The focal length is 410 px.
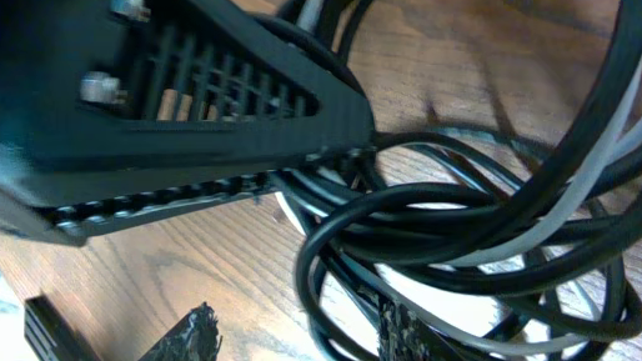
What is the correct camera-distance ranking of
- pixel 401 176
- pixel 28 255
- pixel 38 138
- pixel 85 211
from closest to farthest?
pixel 38 138 → pixel 85 211 → pixel 401 176 → pixel 28 255

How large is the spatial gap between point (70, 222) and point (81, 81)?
34 mm

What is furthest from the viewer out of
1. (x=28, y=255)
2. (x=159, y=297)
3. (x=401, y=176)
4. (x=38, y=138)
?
(x=28, y=255)

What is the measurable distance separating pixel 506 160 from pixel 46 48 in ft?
0.539

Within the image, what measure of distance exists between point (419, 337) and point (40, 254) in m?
0.576

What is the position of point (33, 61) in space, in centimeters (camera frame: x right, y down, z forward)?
(-5.0, -2.1, 6.7)

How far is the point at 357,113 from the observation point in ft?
0.335

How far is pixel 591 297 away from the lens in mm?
159

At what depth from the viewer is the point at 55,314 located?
48.1 cm

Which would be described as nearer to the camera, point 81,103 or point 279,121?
point 81,103

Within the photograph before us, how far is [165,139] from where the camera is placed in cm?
7.8

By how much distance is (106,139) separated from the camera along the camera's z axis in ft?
0.234

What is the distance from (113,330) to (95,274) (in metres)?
0.062

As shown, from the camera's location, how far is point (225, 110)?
92mm

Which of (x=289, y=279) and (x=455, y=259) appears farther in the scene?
(x=289, y=279)

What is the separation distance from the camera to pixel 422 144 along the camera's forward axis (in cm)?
19.3

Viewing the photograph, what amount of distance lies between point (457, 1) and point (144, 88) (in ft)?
0.487

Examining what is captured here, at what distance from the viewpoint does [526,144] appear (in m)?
0.170

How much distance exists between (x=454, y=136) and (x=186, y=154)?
0.138 m

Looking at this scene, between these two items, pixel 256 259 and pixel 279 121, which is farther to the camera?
pixel 256 259

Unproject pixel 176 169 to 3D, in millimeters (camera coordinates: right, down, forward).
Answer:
(-29, -2, 80)

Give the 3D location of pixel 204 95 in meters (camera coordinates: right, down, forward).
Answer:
(-0.027, -0.019, 0.091)

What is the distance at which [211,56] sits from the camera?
9.4cm
